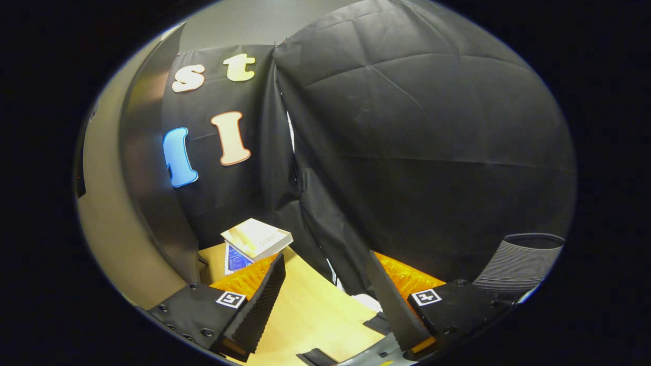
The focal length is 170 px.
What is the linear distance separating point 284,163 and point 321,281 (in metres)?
0.71

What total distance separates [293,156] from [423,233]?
0.79 meters

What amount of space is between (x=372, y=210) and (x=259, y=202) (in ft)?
2.02

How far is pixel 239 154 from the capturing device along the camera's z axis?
791 millimetres

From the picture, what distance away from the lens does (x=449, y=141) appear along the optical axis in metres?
0.35

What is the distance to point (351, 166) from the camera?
662 mm

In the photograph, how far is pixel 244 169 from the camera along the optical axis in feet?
2.69

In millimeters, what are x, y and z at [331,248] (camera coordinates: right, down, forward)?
(34, 431, 909)

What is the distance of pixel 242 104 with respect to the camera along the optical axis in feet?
2.49

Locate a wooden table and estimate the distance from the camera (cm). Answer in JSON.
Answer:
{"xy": [314, 314], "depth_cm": 30.0}

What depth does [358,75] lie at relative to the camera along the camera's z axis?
1.564 feet

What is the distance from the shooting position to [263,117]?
86.1 cm

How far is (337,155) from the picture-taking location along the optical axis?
70.1 cm

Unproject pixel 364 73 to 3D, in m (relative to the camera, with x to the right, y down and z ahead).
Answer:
(0.136, -0.435, 0.458)

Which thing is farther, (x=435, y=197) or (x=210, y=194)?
(x=210, y=194)

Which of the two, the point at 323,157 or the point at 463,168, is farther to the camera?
the point at 323,157

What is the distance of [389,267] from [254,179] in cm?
88.4

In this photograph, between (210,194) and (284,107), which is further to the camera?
(284,107)
